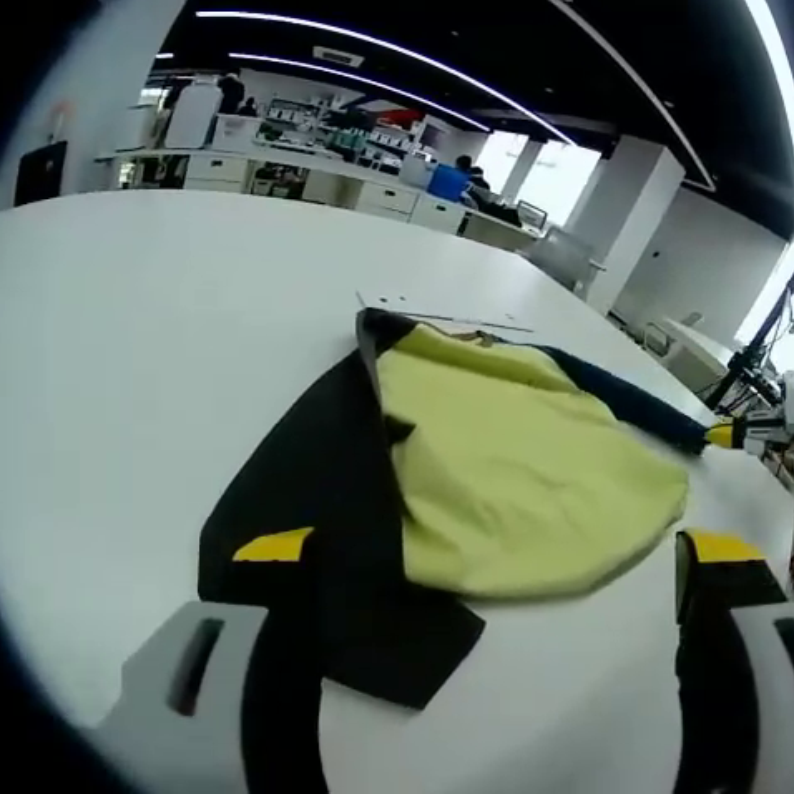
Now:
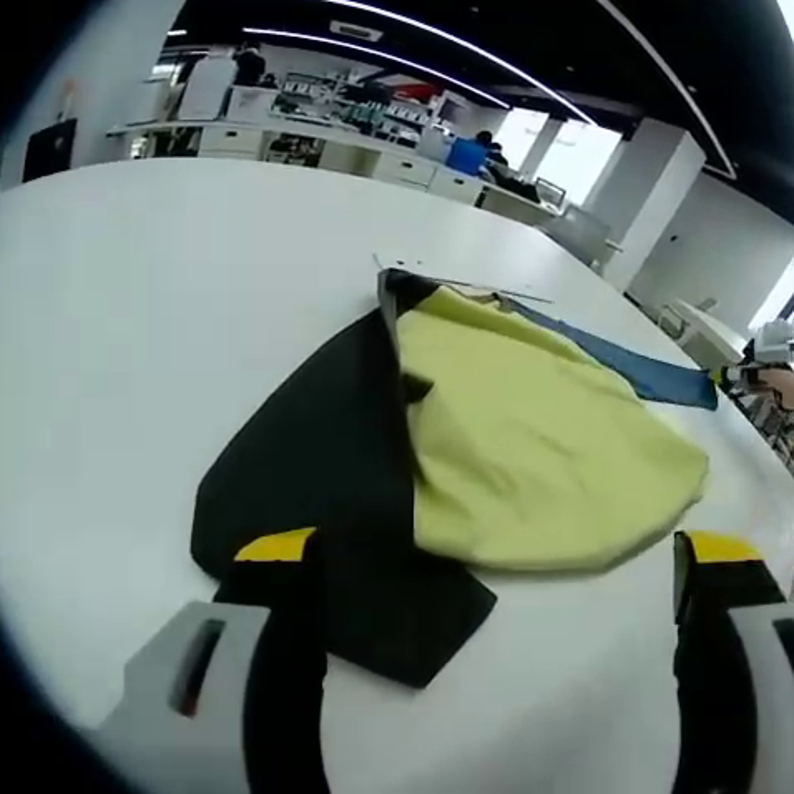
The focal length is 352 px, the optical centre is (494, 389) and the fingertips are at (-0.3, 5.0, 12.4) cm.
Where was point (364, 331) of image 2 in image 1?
[346, 373]
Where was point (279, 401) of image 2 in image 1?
[272, 444]
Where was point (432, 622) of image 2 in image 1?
[426, 648]
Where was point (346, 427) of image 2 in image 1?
[335, 469]
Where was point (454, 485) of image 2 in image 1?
[440, 521]
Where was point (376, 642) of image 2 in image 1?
[373, 668]
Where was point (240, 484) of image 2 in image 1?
[239, 523]
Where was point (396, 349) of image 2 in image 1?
[377, 391]
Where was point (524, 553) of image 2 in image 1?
[510, 582]
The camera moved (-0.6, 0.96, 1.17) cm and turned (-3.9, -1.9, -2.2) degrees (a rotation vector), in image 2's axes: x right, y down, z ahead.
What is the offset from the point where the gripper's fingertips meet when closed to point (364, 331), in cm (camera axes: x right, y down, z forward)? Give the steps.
In image 1: (346, 373)
Lens distortion: too large to triangulate
Depth by eye ≈ 26.5 cm
Right of the camera ≈ -10.4 cm
Down from the camera ≈ -4.6 cm
From the fingertips = (right, down, depth) - fingertips = (-10.4, -4.6, 26.5) - (-0.3, 5.0, 12.4) = (-10.1, -9.6, 14.1) cm
If I closed now, would that point be between the fingertips? no
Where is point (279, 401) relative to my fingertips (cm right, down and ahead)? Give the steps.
In image 1: (272, 444)
Lens distortion: too large to triangulate
Depth by eye ≈ 18.2 cm
Right of the camera ≈ -12.9 cm
Down from the camera ≈ 0.7 cm
From the fingertips = (right, down, depth) - fingertips = (-12.9, 0.7, 18.2) - (-0.3, 5.0, 12.4) = (-12.6, -4.3, 5.8) cm
If I closed now, would that point be between the fingertips? no
